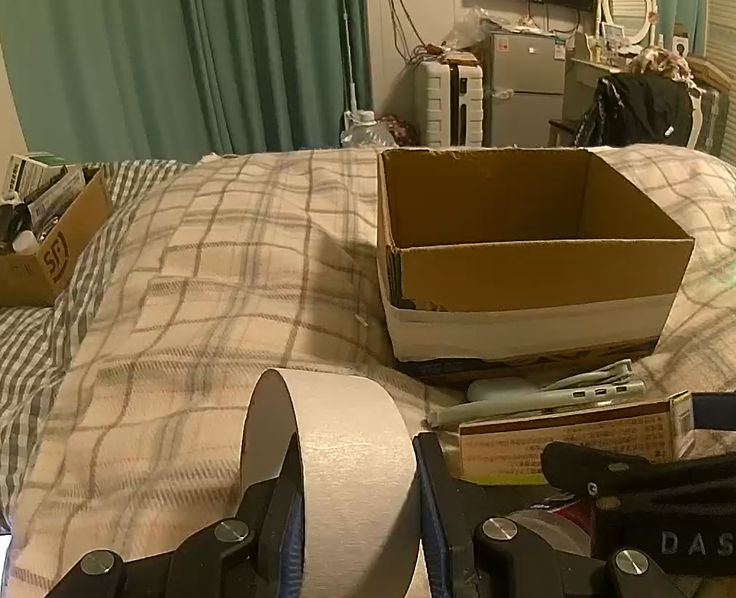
Query: For this image, is point [625, 94] less than 80 cm away from the camera? Return JSON.
Result: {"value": false}
Query: Is it more than 20 cm from the camera to point [336, 265]? Return JSON.
Result: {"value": true}
Query: what's the real distance point [171, 432] to point [161, 293]
I need it in cm. Return JSON.
Result: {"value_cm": 15.5}
Query: Is point [171, 432] located more distant from the camera compared to point [195, 68]? Return JSON.
Result: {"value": false}
Query: What's the range from the camera to point [161, 293] in cm? Return JSON.
Result: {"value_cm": 32.3}
Query: What is the true 3D distance from point [402, 263] to point [85, 378] in cm? Return JSON.
Result: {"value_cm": 22.5}
